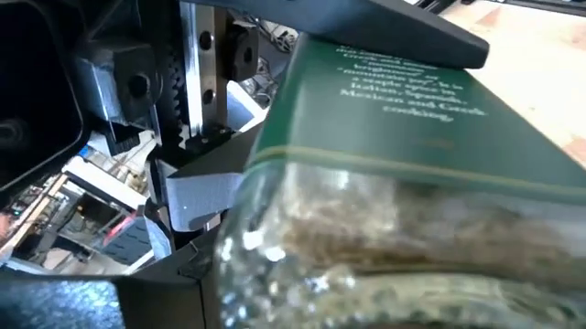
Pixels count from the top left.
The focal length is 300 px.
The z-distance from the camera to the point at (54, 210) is 3130 millimetres.
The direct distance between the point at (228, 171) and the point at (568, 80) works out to 434 millimetres.
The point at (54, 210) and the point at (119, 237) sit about 1436 millimetres from each other.
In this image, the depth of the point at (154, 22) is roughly 86 millimetres.
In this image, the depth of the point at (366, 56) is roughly 61 millimetres.
